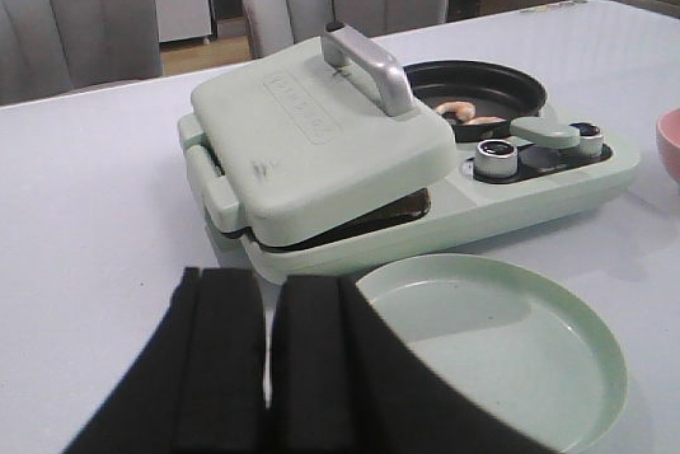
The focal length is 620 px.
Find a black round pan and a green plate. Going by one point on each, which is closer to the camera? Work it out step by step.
Black round pan: at (500, 92), depth: about 66.2 cm
Green plate: at (500, 331), depth: about 43.9 cm
Compare the depths: 43.9 < 66.2
Closer to the camera: green plate
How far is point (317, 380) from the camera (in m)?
0.09
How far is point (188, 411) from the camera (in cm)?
7.8
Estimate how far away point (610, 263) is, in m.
0.50
